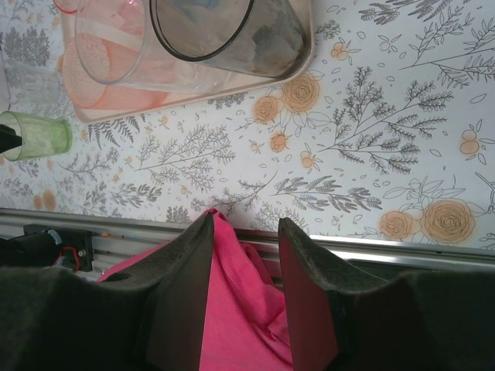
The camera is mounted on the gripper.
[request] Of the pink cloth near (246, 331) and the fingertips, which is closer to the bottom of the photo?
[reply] The pink cloth near (246, 331) is closer to the bottom edge than the fingertips.
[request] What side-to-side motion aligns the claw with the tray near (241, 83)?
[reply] Best guess: 0.8 centimeters to the left.
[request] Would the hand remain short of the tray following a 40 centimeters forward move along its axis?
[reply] no
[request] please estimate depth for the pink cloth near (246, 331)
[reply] Roughly 31.1 centimeters.
